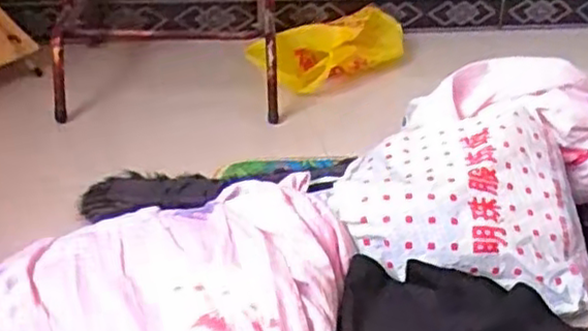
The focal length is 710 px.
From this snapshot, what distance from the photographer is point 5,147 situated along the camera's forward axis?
4.108ft

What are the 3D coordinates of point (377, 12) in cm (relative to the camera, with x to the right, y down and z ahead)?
(17.6, -32.1, 149.0)

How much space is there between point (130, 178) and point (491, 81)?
0.537m

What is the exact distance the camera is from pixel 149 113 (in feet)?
4.612

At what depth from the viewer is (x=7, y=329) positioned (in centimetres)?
70.3

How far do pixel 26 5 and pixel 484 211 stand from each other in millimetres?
1023

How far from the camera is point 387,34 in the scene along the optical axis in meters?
1.507

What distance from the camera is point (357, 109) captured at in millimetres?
1462

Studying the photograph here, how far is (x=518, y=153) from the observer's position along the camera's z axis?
2.818 feet

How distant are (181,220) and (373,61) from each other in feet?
2.362

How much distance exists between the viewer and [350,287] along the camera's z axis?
30.58 inches

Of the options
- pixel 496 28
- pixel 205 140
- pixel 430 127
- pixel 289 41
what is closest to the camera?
pixel 430 127

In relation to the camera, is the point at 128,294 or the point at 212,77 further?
the point at 212,77

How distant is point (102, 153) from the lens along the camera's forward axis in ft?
4.552

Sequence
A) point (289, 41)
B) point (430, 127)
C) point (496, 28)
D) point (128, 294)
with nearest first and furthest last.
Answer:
1. point (128, 294)
2. point (430, 127)
3. point (289, 41)
4. point (496, 28)

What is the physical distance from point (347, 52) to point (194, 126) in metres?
0.347

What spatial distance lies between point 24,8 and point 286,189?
84.0 centimetres

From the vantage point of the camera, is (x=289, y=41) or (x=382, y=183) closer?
(x=382, y=183)

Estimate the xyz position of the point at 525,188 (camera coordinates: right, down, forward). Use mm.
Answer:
(277, 28, 831)

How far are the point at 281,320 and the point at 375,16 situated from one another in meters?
0.934

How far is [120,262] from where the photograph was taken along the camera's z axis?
29.29 inches

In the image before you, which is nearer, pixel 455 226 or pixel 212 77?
pixel 455 226

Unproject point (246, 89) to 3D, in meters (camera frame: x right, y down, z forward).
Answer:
(-0.094, -0.150, 1.416)
